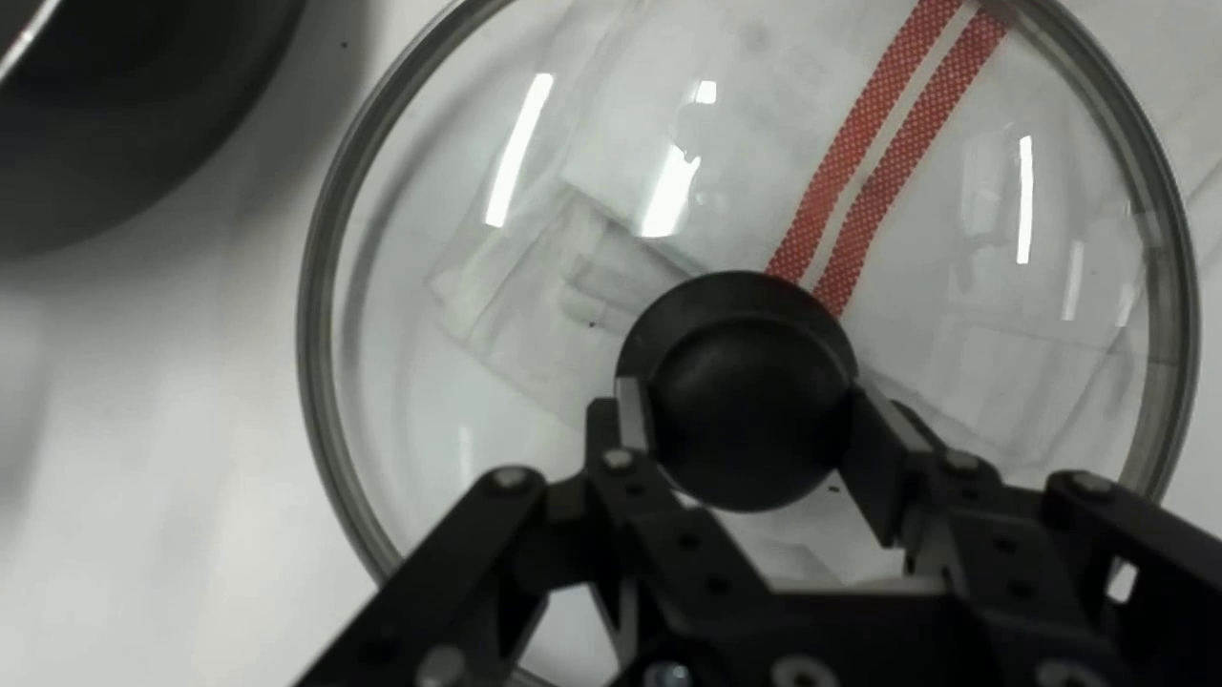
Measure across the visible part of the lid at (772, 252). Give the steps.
Real size ≈ 24.2 cm
Opposite edges: (301, 302), (1182, 209)
Apparent size = sqrt((1182 - 301)^2 + (302 - 209)^2) = 886 px
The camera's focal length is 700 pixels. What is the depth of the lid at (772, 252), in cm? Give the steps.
Depth = focal length * real size / apparent size = 700 * 24.2 / 886 = 19.1 cm
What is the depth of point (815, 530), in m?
0.216
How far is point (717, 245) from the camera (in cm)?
19.3
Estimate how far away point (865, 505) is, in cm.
14.8
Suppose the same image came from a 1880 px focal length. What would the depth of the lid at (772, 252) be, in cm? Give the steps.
Depth = focal length * real size / apparent size = 1880 * 24.2 / 886 = 51.3 cm
